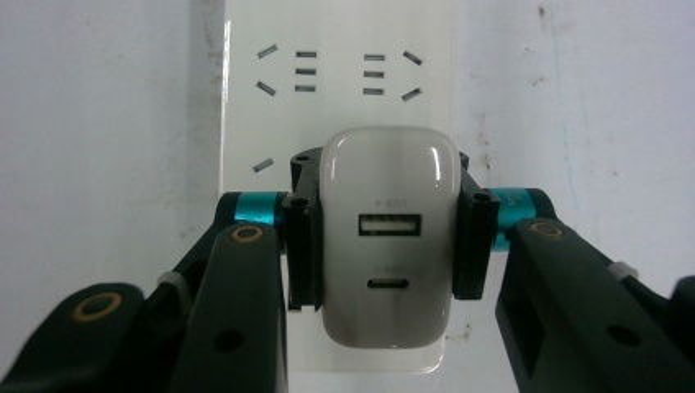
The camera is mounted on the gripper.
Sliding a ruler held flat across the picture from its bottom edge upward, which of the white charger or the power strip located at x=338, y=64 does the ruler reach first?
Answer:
The white charger
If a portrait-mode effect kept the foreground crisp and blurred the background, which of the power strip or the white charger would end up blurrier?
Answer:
The power strip
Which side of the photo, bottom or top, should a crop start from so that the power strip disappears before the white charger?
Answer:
Top
